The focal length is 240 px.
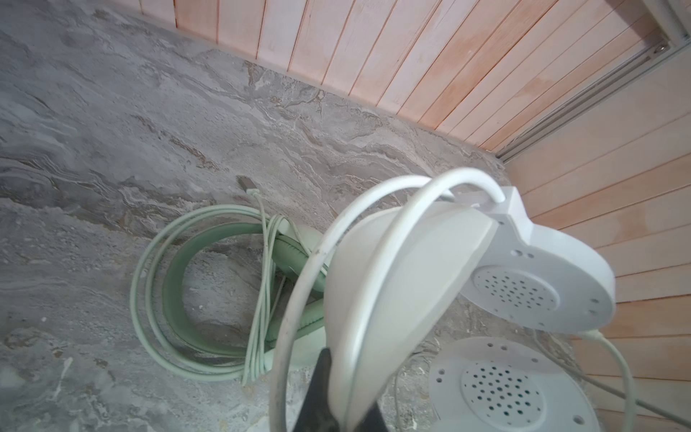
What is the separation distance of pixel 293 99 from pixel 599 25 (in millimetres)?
634

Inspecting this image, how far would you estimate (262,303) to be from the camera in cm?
24.3

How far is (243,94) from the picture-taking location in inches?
16.46

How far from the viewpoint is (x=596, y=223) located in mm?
592

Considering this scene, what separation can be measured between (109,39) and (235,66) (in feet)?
0.559

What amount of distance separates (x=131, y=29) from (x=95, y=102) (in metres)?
0.149

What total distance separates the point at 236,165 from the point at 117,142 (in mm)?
140

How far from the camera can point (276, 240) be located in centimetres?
27.2

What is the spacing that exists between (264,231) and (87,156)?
23.5 cm

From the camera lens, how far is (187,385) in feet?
0.813

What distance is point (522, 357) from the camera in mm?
192

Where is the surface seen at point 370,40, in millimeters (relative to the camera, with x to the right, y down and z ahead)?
(63, -339, 481)

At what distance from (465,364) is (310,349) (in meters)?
0.133

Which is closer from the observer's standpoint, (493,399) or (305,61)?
(493,399)

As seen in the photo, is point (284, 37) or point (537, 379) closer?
point (537, 379)

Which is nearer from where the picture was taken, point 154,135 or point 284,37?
point 154,135

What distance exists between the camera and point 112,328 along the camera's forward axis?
240mm

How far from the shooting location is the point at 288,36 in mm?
462

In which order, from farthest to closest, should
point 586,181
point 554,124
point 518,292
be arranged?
1. point 554,124
2. point 586,181
3. point 518,292

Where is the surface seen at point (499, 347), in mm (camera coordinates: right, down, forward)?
(136, 98, 204)

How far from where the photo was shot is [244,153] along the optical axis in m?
0.376

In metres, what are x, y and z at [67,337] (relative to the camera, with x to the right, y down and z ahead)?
(-0.253, 0.099, 0.225)

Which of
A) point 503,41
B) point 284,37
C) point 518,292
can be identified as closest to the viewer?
point 518,292
